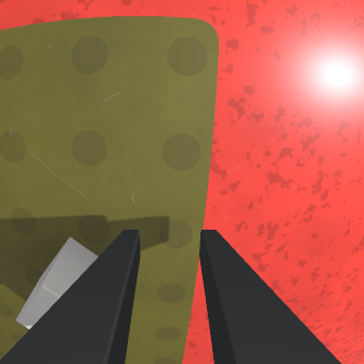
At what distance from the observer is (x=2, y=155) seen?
0.127 m

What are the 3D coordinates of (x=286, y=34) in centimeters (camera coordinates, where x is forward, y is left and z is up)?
(11.4, -5.6, 7.7)

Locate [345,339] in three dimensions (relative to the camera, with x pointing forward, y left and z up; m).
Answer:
(0.217, -0.187, -0.180)

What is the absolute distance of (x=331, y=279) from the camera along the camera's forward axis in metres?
0.176

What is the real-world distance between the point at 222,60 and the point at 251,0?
0.038 m

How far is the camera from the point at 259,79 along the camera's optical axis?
12.2cm

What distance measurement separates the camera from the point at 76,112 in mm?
122

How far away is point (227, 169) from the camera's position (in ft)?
0.454

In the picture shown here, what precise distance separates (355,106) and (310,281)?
129 millimetres

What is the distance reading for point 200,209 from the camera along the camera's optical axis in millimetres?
145

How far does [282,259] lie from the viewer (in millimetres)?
163

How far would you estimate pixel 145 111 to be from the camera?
0.409 feet

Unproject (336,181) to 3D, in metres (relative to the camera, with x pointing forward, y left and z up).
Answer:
(0.145, -0.098, -0.001)

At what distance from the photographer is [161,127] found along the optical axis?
0.128 m
